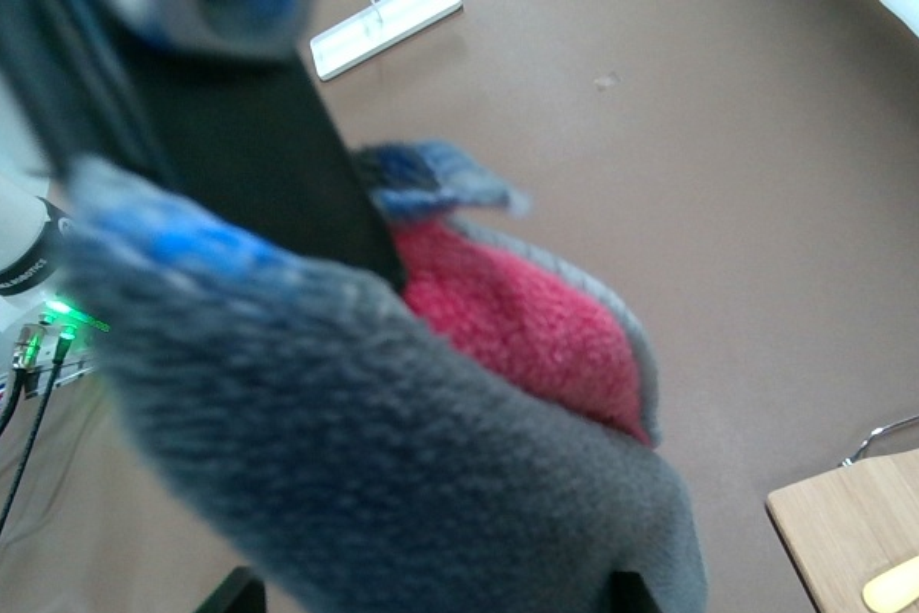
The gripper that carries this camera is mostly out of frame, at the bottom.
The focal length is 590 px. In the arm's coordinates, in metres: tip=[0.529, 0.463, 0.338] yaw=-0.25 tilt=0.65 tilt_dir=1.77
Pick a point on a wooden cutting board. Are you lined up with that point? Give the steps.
Wooden cutting board: pixel (850, 523)
Going straight down, the gripper lands at: (443, 584)
Gap right in the picture: about 0.183 m
Gap up in the picture: about 0.066 m
Picture right, in the arm's axes = (cos(yaw), sin(yaw)) = (cos(-0.25), sin(-0.25)) = (0.969, -0.247)
Picture up, in the arm's axes = (-sin(yaw), cos(yaw)) = (0.247, 0.969)
Move = gap right * picture right + gap up * picture up = 0.183 * (0.969, -0.247) + 0.066 * (0.247, 0.969) = (0.194, 0.019) m
Target = tip + move = (0.529, 0.463) + (0.194, 0.019) = (0.723, 0.482) m
Length of the move = sqrt(0.194^2 + 0.019^2) = 0.195 m
Lined up (within 0.02 m)? 0.195 >= 0.02, so no
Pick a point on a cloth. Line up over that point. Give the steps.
Cloth: pixel (450, 515)
Going straight down, the gripper lands at: (443, 584)
Gap right in the picture: about 0.027 m
Gap up in the picture: about 0.004 m
Picture right, in the arm's axes = (cos(yaw), sin(yaw)) = (cos(-0.25), sin(-0.25)) = (0.969, -0.247)
Picture up, in the arm's axes = (-sin(yaw), cos(yaw)) = (0.247, 0.969)
Move = gap right * picture right + gap up * picture up = 0.027 * (0.969, -0.247) + 0.004 * (0.247, 0.969) = (0.027, -0.003) m
Target = tip + move = (0.529, 0.463) + (0.027, -0.003) = (0.556, 0.460) m
Length of the move = sqrt(0.027^2 + (-0.003)^2) = 0.027 m
Lined up before moving (within 0.02 m)? 0.027 >= 0.02, so no
